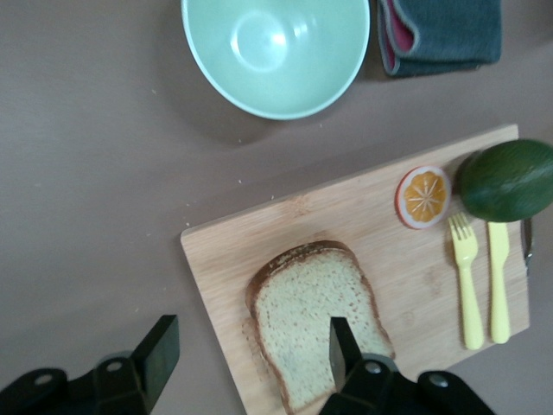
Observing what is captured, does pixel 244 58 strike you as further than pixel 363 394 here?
Yes

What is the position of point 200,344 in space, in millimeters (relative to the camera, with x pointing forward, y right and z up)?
(297, -70, -121)

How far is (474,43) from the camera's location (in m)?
0.274

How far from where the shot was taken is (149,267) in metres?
0.272

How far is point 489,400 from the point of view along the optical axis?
16.05 inches

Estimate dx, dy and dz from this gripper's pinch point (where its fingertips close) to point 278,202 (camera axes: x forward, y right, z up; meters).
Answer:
(0.112, 0.011, 0.065)

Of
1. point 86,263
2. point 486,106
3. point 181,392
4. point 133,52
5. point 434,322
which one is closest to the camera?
point 133,52

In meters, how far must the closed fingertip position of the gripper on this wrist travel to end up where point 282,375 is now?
0.157

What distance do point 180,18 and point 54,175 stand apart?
0.482ft

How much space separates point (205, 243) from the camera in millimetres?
267

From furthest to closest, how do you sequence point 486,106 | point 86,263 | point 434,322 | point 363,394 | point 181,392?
1. point 434,322
2. point 486,106
3. point 181,392
4. point 86,263
5. point 363,394

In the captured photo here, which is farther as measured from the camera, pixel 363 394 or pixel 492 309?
pixel 492 309

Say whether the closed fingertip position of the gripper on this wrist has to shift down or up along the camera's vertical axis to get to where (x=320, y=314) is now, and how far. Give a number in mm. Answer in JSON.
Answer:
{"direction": "down", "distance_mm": 32}

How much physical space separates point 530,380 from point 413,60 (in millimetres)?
426

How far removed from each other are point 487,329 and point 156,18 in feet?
1.432

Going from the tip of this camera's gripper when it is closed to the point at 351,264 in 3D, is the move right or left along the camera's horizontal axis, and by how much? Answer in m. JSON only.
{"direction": "right", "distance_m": 0.073}

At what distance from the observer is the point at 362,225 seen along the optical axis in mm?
298

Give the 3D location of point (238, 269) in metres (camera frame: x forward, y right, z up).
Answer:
(0.278, -0.033, -0.050)

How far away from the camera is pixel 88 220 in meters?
0.253

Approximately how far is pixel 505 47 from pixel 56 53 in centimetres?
38.2

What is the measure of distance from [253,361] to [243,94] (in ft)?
0.751

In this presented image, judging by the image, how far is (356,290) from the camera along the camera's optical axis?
29.1 cm

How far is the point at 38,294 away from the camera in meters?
0.254

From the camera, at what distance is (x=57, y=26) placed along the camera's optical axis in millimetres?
224

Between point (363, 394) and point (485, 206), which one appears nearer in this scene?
point (363, 394)

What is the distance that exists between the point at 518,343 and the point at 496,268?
133 millimetres

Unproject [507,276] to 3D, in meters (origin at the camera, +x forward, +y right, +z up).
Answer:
(0.356, 0.246, -0.072)
